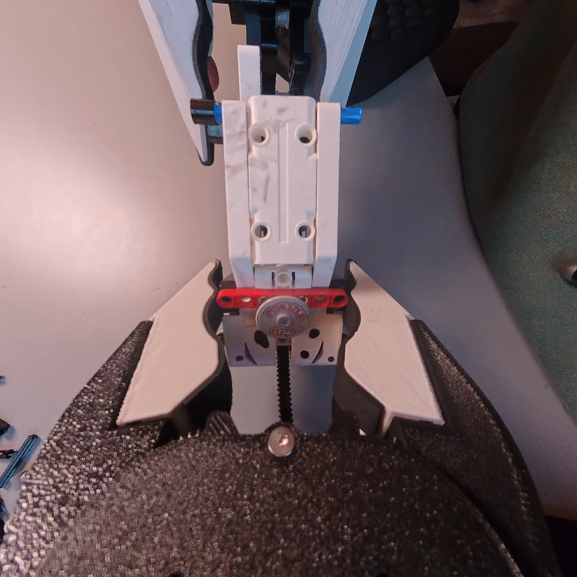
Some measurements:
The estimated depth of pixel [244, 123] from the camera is 82 millimeters.
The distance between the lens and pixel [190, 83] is 96 millimeters.
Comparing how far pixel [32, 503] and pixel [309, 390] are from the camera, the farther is pixel [309, 390].
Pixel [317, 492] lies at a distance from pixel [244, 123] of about 103 millimeters.
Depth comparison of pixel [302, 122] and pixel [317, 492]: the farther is pixel [302, 122].
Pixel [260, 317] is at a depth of 102 millimeters.
